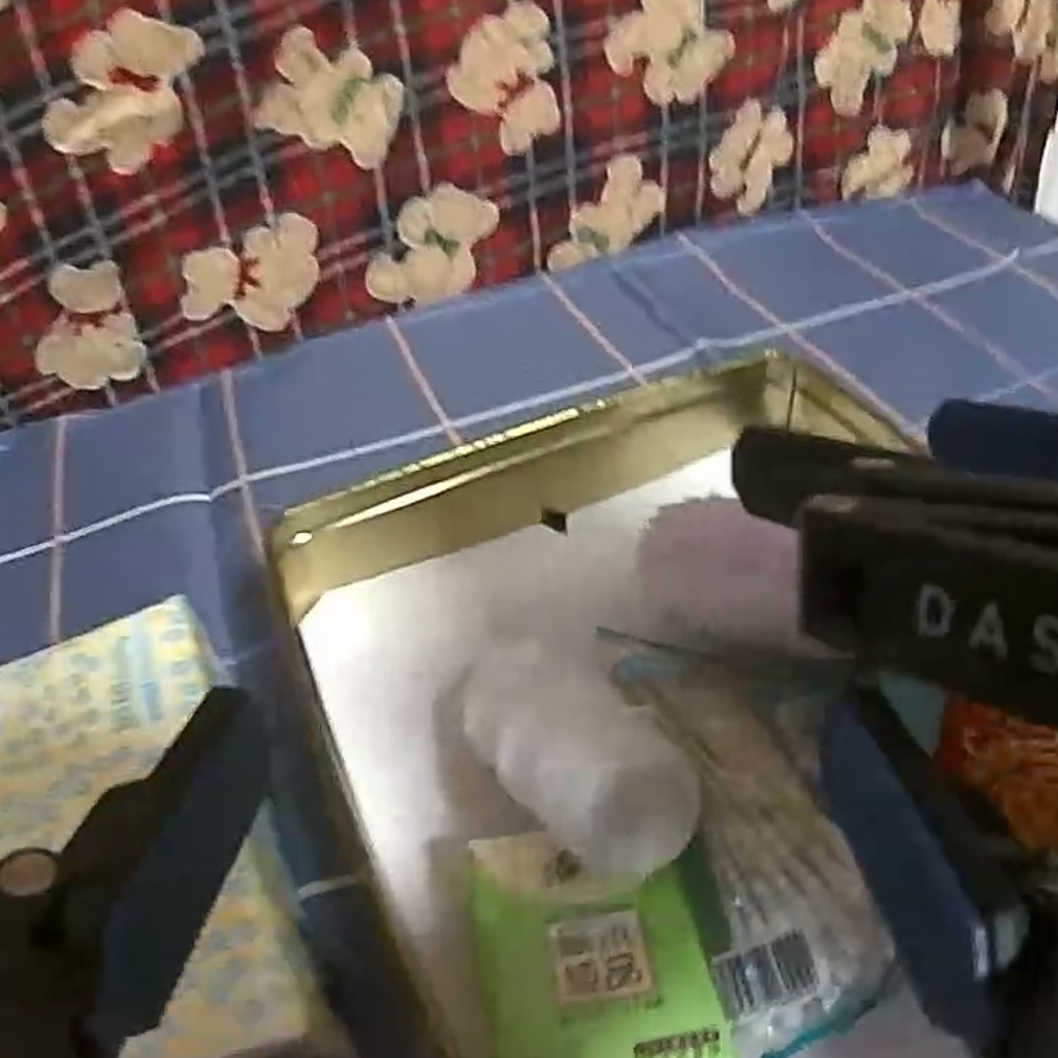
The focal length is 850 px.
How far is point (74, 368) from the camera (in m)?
0.39
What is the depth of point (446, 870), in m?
0.20
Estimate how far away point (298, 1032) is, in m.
0.14
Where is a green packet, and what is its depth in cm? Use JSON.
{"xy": [592, 970], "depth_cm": 15.7}
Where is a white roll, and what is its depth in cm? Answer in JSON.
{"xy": [583, 756], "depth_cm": 17.0}
